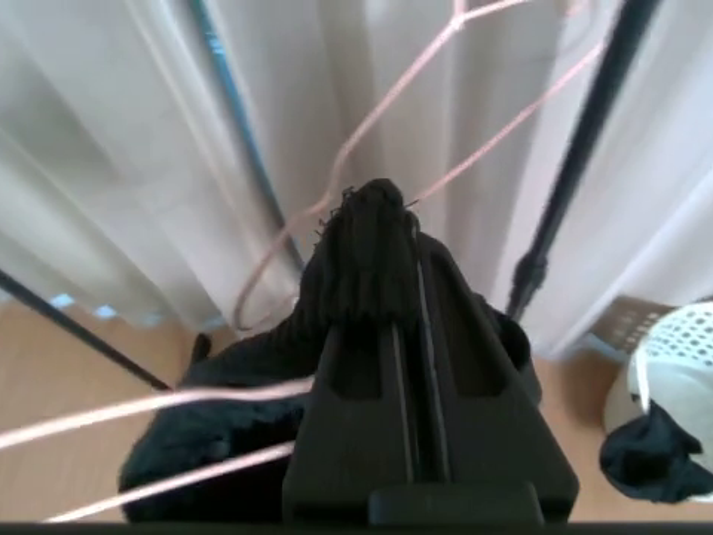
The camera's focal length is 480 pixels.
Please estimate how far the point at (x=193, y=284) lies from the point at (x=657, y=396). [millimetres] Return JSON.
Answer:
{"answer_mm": 1241}
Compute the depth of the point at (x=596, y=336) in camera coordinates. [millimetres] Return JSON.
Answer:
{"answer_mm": 1279}
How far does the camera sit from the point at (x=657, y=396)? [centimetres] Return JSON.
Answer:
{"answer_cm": 123.1}
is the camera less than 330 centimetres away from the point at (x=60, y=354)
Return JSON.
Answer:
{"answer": true}
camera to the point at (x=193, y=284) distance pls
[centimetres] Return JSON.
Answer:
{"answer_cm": 123.9}
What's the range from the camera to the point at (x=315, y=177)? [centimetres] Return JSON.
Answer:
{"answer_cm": 75.4}
